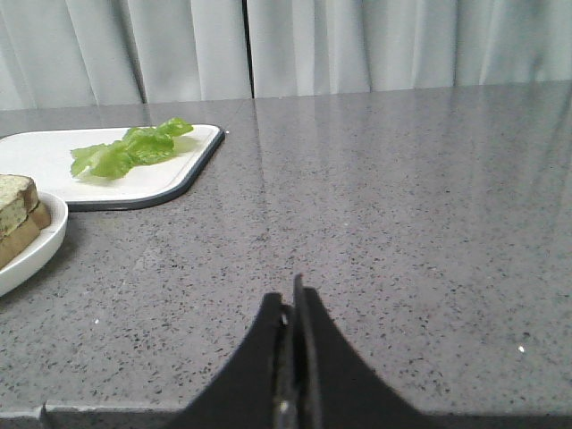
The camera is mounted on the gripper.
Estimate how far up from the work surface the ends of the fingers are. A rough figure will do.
3 inches
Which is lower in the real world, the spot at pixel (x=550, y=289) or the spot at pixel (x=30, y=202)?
the spot at pixel (x=550, y=289)
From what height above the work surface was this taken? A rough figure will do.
6 inches
